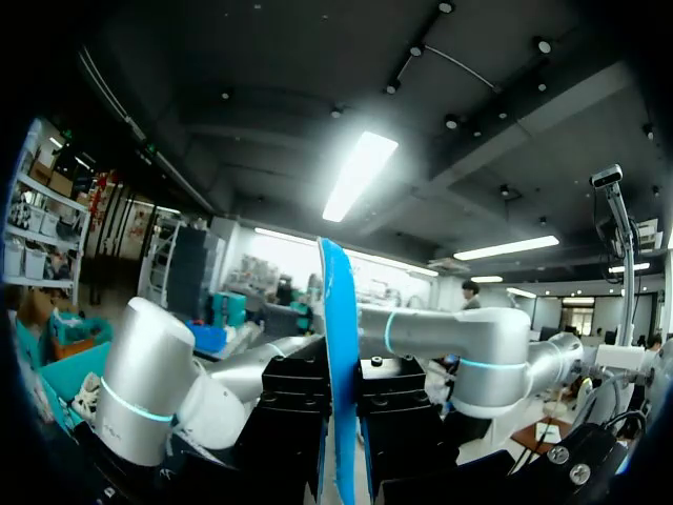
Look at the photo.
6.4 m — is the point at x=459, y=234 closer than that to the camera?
Yes.
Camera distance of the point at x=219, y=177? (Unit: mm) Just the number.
3759
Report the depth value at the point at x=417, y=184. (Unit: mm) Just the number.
2578
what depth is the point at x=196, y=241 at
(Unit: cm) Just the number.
152.2
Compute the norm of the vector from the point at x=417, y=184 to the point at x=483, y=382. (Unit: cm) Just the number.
268.2
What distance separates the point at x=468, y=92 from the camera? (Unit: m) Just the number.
1.292
